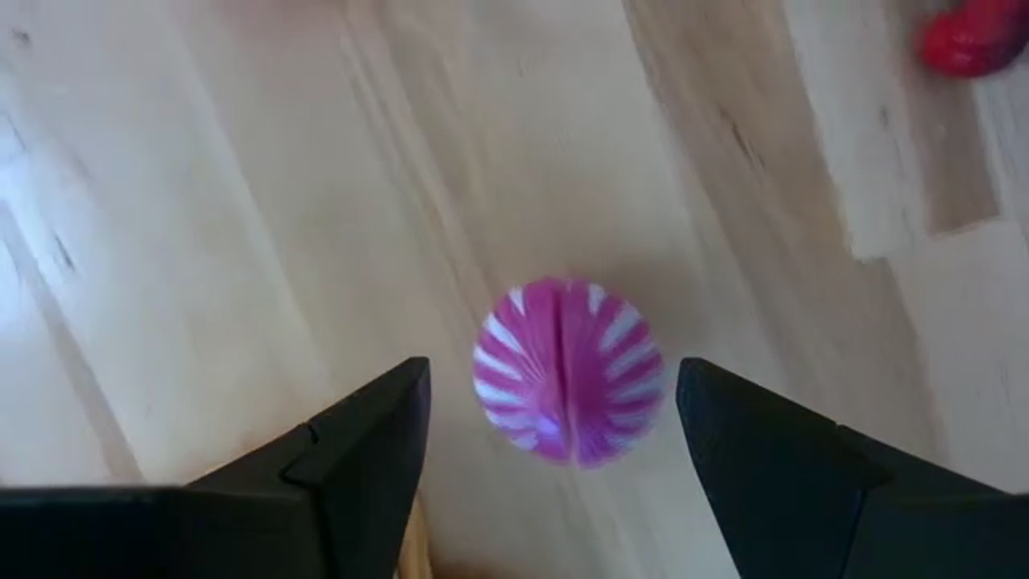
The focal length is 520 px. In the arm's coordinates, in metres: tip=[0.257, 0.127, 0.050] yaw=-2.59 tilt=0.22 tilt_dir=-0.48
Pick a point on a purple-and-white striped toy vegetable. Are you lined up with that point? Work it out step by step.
Purple-and-white striped toy vegetable: at (566, 370)
Going straight down, the gripper lands at: (568, 365)
Offset right in the picture ≈ -0.001 m
Offset up in the picture ≈ -0.001 m
Picture right, in the arm's axes = (cos(yaw), sin(yaw)) = (cos(-2.59), sin(-2.59)) = (-0.852, -0.524)
Picture up, in the arm's axes = (-sin(yaw), cos(yaw)) = (0.524, -0.852)
Move = offset right · picture right + offset up · picture up = -0.001 · (-0.852, -0.524) + (-0.001) · (0.524, -0.852) = (0.000, 0.001) m
Goal = tip + move = (0.257, 0.127) + (0.000, 0.001) = (0.257, 0.128) m
Length of the move = √(0.000² + 0.001²) = 0.001 m
Lined up (within 0.02 m)? 0.001 < 0.02, so yes
